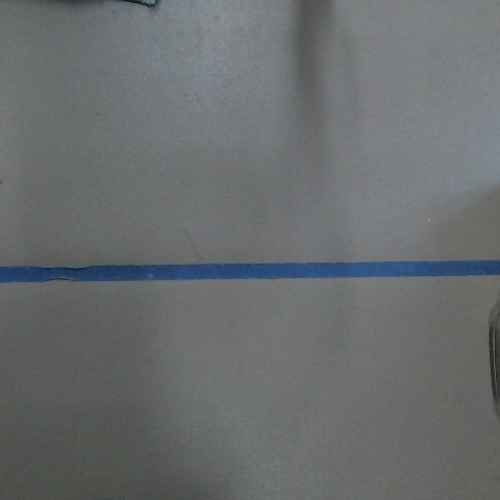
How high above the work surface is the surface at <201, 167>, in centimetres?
0.0 cm

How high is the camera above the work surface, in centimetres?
30.9 cm

